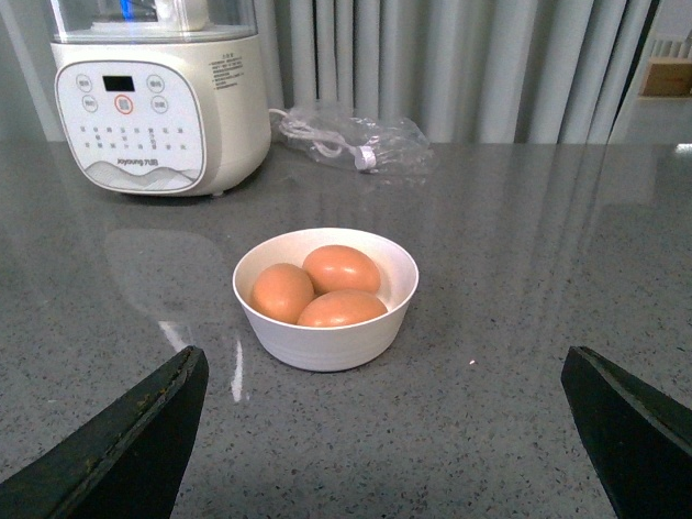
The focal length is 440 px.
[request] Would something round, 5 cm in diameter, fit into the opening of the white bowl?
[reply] yes
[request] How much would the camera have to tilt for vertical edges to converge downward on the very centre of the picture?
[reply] 59°
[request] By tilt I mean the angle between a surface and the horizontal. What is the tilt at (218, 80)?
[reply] 87°
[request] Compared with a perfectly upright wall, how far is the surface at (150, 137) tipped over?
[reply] 1°
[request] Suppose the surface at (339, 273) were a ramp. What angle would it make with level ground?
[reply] 39°
